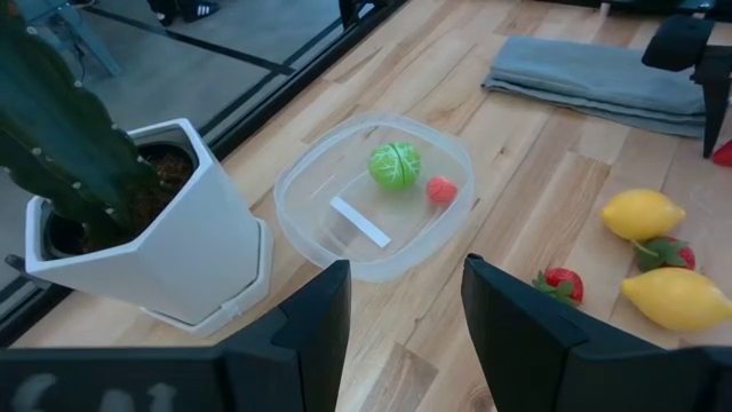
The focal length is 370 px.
The produce at x=675, y=295 sits on which side of the fingers, left or right?
1) left
2) right
-> 2) right
From the gripper's perspective, how far above or below its aim is the produce at x=675, y=295?
1) up: 85 mm
2) down: 85 mm
-> 2) down: 85 mm
How far must I push the gripper forward so the fingertips line up with the produce at x=675, y=295?
1) 11 mm
2) 119 mm
3) 55 mm
4) 25 mm
-> 2) 119 mm
